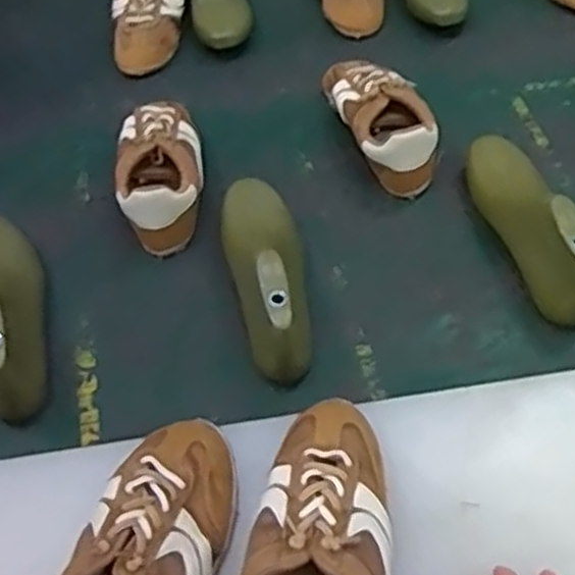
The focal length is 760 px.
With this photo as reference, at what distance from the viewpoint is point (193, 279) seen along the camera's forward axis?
77.0 centimetres

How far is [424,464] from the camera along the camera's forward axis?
1.935ft

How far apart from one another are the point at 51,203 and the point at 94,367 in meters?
0.232

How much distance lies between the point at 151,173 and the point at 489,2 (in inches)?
22.85

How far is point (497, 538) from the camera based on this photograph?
55.3cm

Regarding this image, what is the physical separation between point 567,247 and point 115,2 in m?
0.664

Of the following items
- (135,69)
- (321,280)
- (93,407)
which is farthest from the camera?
(135,69)

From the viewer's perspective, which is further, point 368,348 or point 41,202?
point 41,202

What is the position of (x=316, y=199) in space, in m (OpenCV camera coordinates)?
(0.032, -0.098, 0.846)

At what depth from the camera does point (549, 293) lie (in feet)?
2.353

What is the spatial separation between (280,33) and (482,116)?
303 mm

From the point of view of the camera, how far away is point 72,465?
1.933ft

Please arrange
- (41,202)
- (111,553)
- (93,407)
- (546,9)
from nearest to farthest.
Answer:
(111,553)
(93,407)
(41,202)
(546,9)

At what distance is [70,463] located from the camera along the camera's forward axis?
59.1cm

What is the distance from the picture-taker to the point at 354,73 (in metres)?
0.904

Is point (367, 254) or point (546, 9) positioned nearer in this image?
point (367, 254)

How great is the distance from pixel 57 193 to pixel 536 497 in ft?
1.933

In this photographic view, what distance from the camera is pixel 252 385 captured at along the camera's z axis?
2.227ft

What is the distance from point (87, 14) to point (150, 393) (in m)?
0.607

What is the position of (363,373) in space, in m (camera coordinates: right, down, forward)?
(0.070, 0.079, 0.698)

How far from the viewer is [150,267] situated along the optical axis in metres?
0.792

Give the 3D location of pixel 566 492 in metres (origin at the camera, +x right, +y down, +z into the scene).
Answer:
(0.209, 0.154, 0.575)

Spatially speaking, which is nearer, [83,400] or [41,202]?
[83,400]
